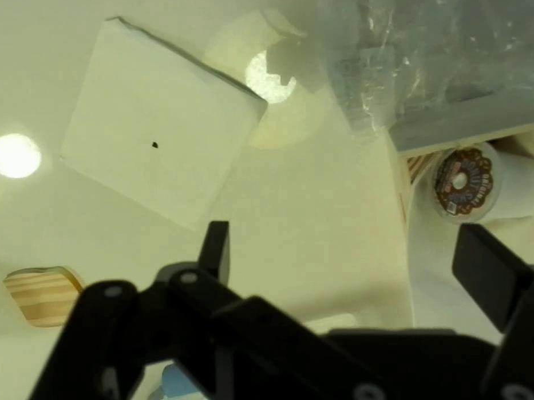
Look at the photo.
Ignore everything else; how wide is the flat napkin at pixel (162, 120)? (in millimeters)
121

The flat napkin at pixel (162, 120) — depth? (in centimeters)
30

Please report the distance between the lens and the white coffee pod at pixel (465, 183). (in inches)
9

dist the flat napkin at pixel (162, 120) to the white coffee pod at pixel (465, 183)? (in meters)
0.20

